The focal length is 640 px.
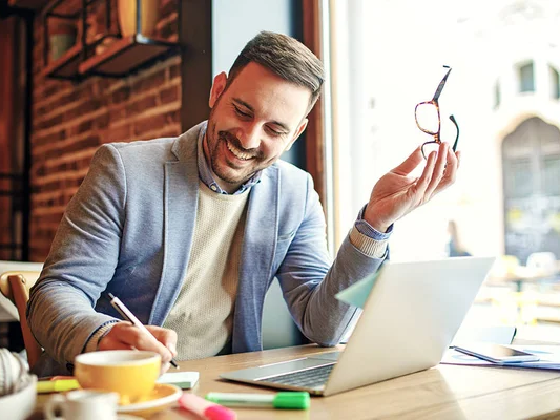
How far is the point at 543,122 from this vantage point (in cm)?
163

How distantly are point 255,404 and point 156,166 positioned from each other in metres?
0.71

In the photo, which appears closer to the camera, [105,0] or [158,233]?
[158,233]

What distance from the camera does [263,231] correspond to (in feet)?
5.06

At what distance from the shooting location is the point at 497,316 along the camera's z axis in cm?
177

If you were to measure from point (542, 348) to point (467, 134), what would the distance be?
713 millimetres

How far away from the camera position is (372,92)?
208cm

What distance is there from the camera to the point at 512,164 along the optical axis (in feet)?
5.57

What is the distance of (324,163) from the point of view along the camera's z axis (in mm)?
2046

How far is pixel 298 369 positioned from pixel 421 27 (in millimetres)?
1245

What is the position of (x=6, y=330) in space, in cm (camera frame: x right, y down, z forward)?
(-133, 59, 314)

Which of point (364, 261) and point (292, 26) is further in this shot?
point (292, 26)

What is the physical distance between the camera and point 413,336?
1003 mm

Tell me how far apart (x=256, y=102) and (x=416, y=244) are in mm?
850

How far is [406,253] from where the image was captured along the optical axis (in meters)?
2.02

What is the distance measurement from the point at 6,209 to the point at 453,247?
10.2 ft

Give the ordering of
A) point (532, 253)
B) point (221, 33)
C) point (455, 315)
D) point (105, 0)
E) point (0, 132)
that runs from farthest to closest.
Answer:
point (0, 132) → point (105, 0) → point (221, 33) → point (532, 253) → point (455, 315)

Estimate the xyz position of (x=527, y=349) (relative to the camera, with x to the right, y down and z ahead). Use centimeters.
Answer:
(49, 27, 127)

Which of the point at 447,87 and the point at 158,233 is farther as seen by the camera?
the point at 447,87

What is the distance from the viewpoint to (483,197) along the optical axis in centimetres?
177

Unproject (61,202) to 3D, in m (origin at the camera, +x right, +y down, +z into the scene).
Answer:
(-1.16, -0.04, 3.42)

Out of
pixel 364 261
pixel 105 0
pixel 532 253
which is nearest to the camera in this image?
pixel 364 261

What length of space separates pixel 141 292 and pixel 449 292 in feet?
2.31
